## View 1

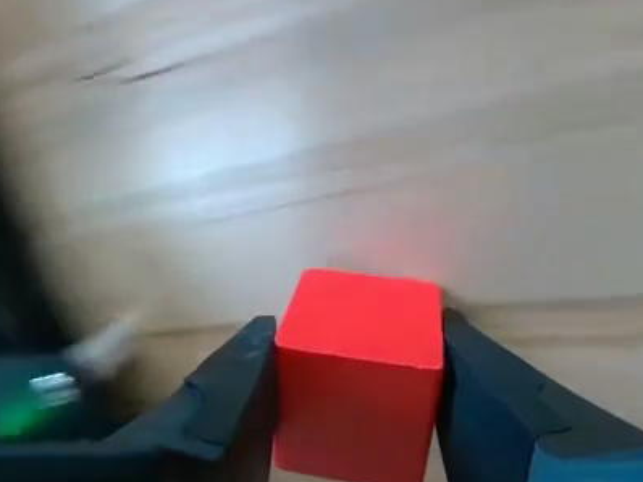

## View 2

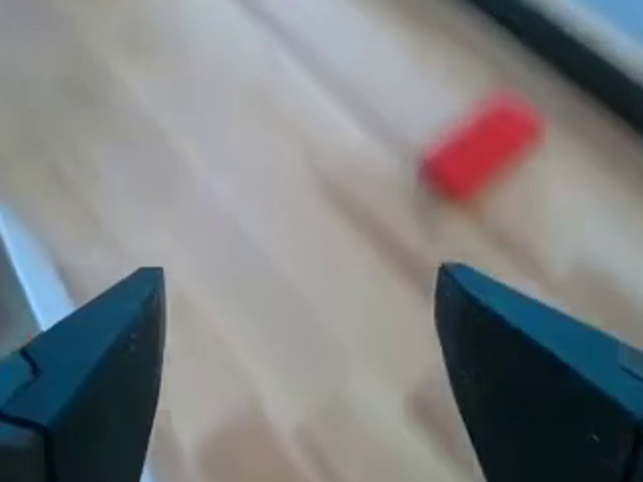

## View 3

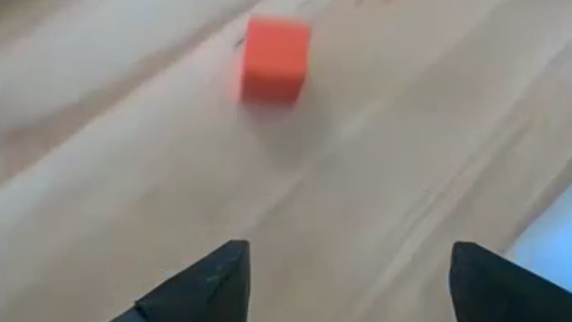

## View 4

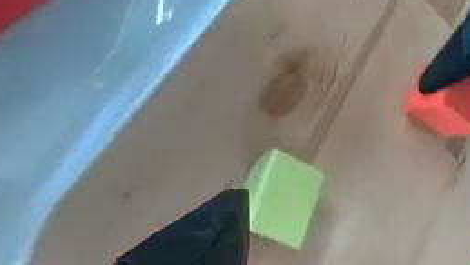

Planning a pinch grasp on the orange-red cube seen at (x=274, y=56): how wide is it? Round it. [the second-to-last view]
3 centimeters, roughly.
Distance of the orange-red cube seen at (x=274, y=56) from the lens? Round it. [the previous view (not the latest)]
Somewhere near 24 centimeters.
